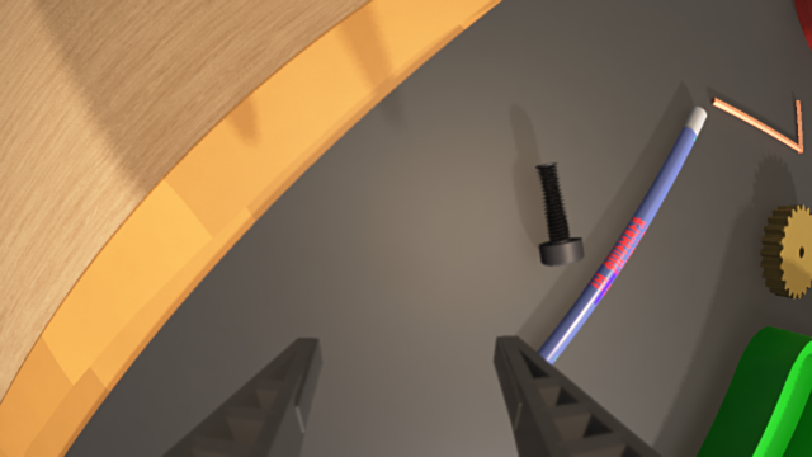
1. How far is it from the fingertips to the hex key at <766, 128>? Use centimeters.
20.5 centimeters
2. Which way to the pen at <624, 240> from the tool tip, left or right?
right
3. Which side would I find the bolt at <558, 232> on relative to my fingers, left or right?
right
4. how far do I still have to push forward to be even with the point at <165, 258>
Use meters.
0.035 meters
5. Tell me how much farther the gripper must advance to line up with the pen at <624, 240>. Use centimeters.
4.0 centimeters
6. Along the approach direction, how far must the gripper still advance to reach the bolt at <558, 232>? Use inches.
1.4 inches
